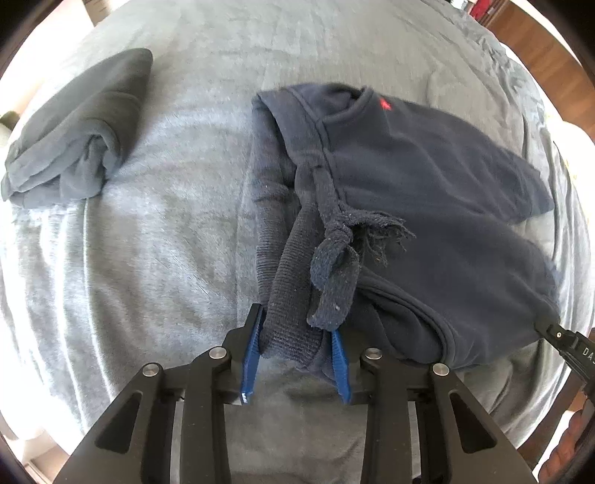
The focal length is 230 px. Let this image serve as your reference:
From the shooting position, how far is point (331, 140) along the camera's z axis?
0.158 metres

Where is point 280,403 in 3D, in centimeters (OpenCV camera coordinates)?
(-1.0, 11.6, 14.7)

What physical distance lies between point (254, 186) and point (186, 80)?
0.185 meters

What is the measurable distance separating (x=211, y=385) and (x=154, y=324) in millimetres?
122

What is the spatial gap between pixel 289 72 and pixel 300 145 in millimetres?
134

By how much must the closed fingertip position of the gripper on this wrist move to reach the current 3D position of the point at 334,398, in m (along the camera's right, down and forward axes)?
(0.032, 0.081, 0.021)

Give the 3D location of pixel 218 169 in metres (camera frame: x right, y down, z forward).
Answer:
(-0.063, -0.069, 0.176)

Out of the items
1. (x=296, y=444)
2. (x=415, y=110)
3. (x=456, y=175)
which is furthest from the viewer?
(x=415, y=110)

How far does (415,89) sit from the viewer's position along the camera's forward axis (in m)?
0.218

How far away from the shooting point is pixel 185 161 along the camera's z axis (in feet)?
0.574

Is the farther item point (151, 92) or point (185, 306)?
point (151, 92)

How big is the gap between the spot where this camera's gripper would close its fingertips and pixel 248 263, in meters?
0.055

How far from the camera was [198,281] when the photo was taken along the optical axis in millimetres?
160

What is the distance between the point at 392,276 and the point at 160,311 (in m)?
0.174

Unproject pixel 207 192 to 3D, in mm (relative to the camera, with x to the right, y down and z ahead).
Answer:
(-70, -48, 172)

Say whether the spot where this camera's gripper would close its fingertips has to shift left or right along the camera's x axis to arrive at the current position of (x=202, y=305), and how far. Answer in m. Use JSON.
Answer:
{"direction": "left", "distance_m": 0.068}

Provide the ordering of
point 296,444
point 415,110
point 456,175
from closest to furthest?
point 296,444
point 456,175
point 415,110

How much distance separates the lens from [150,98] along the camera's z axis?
18.2cm

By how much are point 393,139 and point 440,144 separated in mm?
64

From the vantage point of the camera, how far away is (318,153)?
0.149 meters

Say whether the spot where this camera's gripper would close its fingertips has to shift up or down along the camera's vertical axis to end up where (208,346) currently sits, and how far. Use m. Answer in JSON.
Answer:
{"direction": "down", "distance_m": 0.036}

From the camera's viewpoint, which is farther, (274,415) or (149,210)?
(149,210)

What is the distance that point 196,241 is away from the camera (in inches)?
6.51

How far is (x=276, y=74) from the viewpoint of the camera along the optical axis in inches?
7.79

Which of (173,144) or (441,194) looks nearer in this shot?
(441,194)

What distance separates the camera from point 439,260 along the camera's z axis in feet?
0.486

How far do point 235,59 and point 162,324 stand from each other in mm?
296
